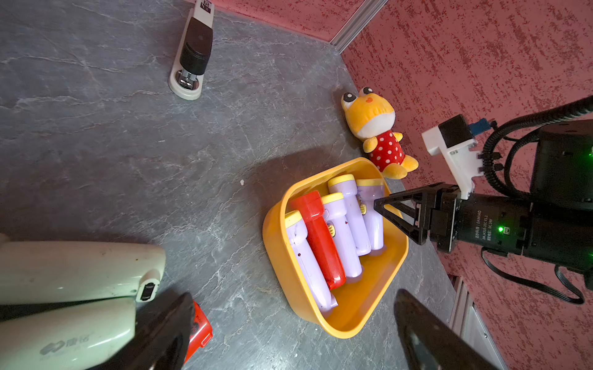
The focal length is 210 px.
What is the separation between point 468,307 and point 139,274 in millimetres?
732

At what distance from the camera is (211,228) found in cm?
22.9

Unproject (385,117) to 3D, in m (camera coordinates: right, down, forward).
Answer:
(0.189, -0.128, 0.432)

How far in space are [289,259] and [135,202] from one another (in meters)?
0.154

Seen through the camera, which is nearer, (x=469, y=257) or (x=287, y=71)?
(x=287, y=71)

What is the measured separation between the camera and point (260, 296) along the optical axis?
0.237 m

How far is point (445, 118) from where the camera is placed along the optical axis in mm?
518

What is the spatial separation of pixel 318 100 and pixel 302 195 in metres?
0.243

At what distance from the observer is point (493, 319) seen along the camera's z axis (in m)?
0.556

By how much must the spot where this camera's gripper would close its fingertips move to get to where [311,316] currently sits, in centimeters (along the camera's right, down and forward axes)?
(1.7, 7.4, 11.2)

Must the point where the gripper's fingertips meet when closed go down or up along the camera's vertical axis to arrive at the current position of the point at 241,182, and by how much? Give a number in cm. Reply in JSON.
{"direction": "up", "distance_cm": 5.2}

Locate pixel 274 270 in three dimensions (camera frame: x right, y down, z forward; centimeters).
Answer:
(-2.5, 10.0, 25.7)

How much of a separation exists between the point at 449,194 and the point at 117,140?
1.181 ft

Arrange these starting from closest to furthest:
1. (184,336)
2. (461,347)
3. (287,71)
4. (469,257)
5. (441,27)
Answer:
(461,347)
(184,336)
(287,71)
(441,27)
(469,257)

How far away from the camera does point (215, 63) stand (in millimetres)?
311

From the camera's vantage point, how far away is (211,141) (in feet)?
0.865

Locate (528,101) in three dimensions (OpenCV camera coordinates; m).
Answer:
(0.474, -0.155, 0.419)

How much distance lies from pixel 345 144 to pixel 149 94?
35.4 centimetres

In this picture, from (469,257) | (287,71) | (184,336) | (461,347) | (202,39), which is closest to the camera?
(461,347)

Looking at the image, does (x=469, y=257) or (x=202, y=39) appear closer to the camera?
(x=202, y=39)

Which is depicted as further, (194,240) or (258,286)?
(258,286)

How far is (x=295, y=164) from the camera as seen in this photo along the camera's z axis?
13.44 inches

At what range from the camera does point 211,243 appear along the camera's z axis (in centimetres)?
22.4

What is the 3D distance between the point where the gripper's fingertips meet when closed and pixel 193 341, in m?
0.124

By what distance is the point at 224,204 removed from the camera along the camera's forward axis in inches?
9.72

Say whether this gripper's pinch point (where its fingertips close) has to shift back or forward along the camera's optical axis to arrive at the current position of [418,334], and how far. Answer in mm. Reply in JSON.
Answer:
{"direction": "back", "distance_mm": 18}

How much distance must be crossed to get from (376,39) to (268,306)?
0.666m
